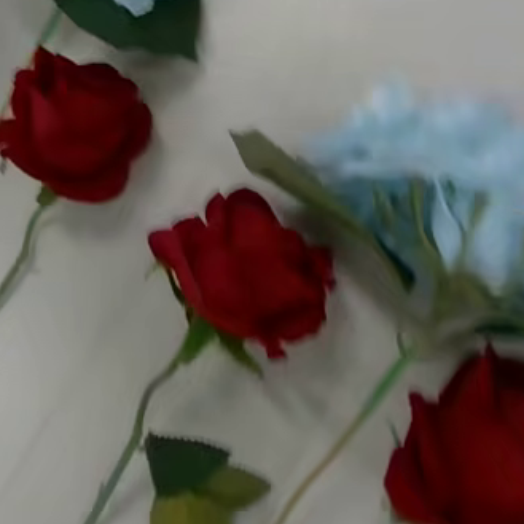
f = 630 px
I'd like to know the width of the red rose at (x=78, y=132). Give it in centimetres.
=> 8.5 centimeters
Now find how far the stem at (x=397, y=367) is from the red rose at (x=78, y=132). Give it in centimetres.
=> 21.7 centimeters
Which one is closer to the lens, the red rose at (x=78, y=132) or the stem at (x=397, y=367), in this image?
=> the stem
